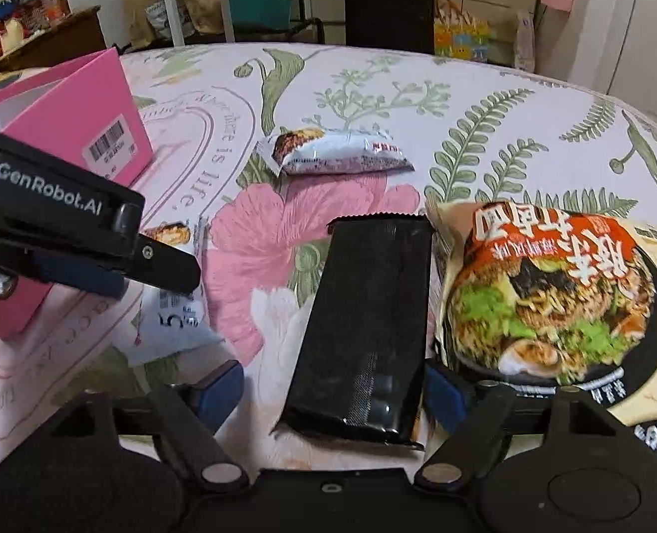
flowered tablecloth pixel = (510, 102)
the noodle bag at (560, 306) z distance from camera (centimeters) = 13.0
pixel of the black packet = (368, 321)
